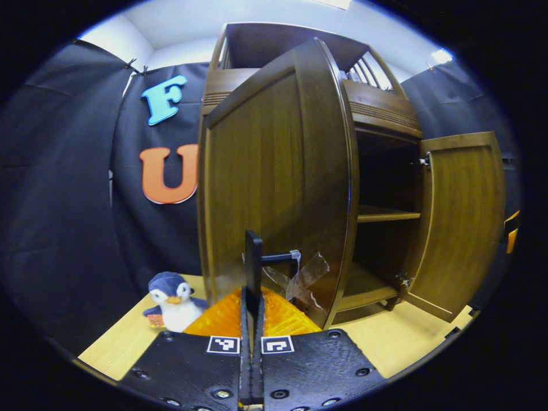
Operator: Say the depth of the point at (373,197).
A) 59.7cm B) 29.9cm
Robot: A
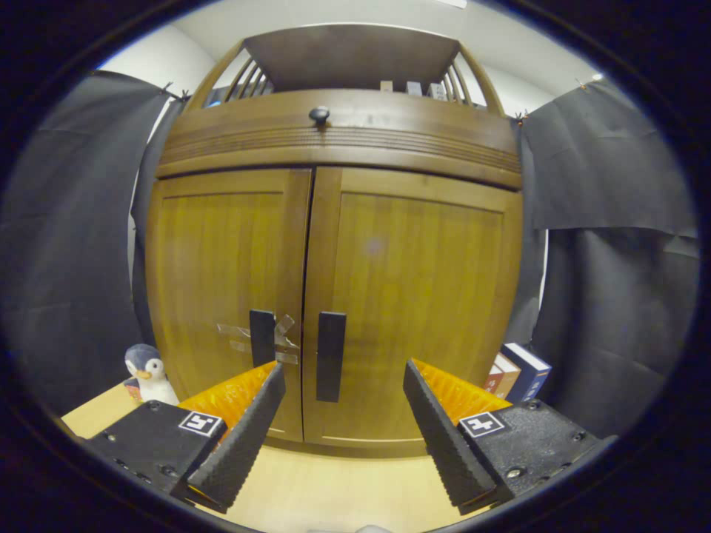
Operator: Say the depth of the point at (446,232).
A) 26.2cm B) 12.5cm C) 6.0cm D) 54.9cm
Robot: A
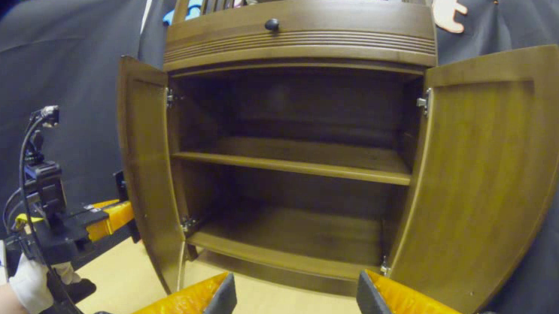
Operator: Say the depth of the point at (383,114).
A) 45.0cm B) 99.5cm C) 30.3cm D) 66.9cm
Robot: D
